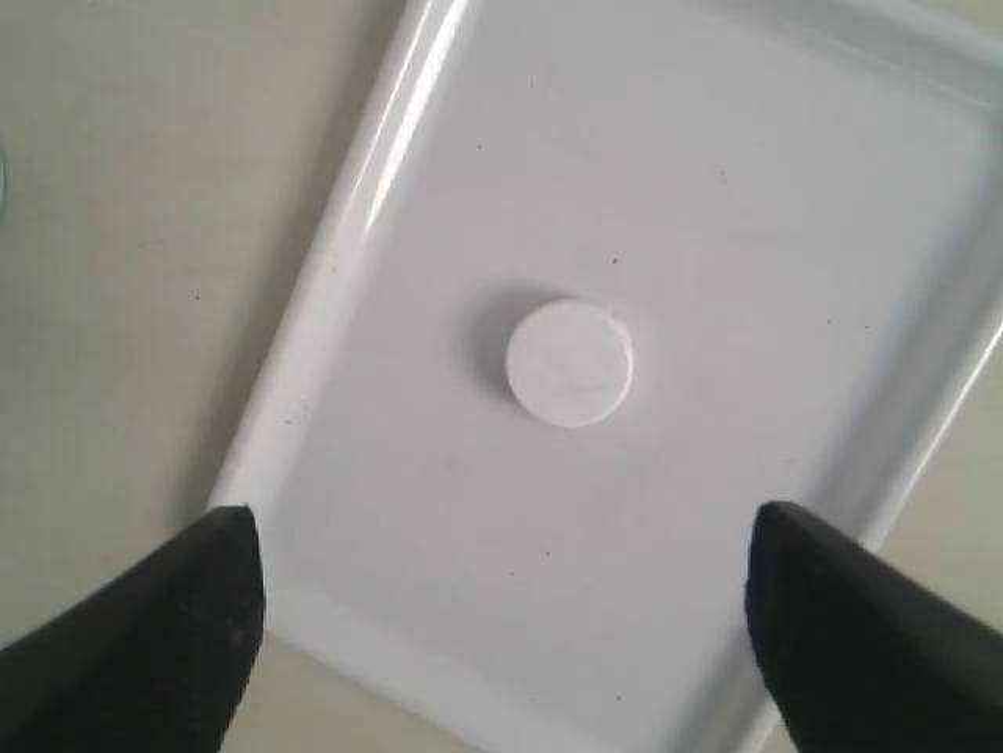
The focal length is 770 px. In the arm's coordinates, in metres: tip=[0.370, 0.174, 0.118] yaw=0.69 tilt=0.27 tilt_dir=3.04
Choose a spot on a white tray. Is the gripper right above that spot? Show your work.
White tray: at (764, 179)
Spot straight below the gripper: (572, 389)
Error right in the picture ≈ 0.054 m
Error up in the picture ≈ 0.066 m
Picture right, in the arm's axes = (cos(yaw), sin(yaw)) = (cos(0.69), sin(0.69)) = (0.771, 0.637)
Picture up, in the arm's axes = (-sin(yaw), cos(yaw)) = (-0.637, 0.771)
Move = error right * picture right + error up * picture up = 0.054 * (0.771, 0.637) + 0.066 * (-0.637, 0.771) = (0.000, 0.085) m
Target = tip + move = (0.370, 0.174) + (0.000, 0.085) = (0.370, 0.259) m
Length of the move = sqrt(0.000^2 + 0.085^2) = 0.085 m
Lined up (within 0.02 m)? 0.085 >= 0.02, so no
